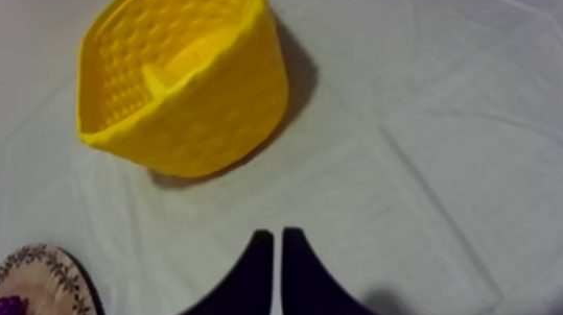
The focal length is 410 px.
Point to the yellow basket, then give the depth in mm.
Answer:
(192, 138), 290 mm

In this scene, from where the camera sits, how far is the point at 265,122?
32.3cm

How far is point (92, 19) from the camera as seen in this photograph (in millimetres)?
531

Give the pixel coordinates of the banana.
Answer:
(182, 68)

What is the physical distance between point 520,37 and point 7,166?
68.8 cm

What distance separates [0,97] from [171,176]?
1.347 feet

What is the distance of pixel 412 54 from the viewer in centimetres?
33.0

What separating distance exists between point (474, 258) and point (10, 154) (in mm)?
642

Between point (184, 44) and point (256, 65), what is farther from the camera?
point (184, 44)

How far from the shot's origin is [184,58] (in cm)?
44.7

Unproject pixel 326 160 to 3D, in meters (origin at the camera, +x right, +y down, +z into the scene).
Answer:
(0.034, 0.002, 0.311)

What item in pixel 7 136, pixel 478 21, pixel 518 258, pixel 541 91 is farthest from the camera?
pixel 7 136

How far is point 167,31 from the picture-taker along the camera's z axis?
1.431 feet

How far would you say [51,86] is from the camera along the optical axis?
1.859 ft

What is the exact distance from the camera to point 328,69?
0.36 meters

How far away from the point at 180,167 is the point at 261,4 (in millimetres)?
146

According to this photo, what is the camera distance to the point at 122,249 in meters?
0.35

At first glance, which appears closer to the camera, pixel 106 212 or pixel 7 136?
pixel 106 212

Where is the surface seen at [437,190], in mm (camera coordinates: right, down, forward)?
(107, 22, 263)
